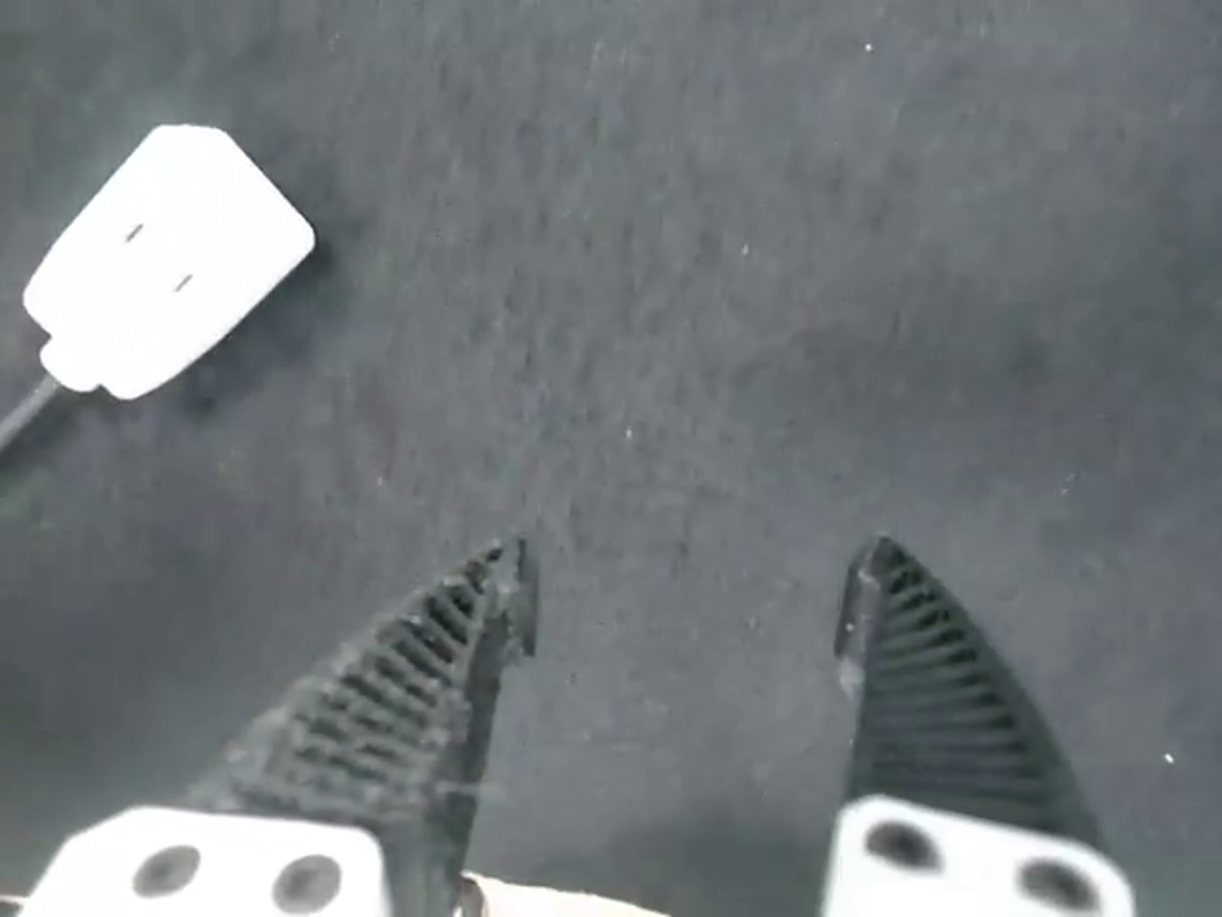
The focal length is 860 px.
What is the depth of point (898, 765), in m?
0.087
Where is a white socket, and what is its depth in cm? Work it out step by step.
Pixel: (168, 260)
Opposite edges: (49, 374), (256, 166)
Size in the image = sqrt((256 - 49)**2 + (374 - 166)**2) = 293 px
True size ~ 5.7 cm
Depth = focal length * true size / size in the image = 860 * 5.7 / 293 = 16.7 cm
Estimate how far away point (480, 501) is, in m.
0.189
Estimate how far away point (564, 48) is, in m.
0.164
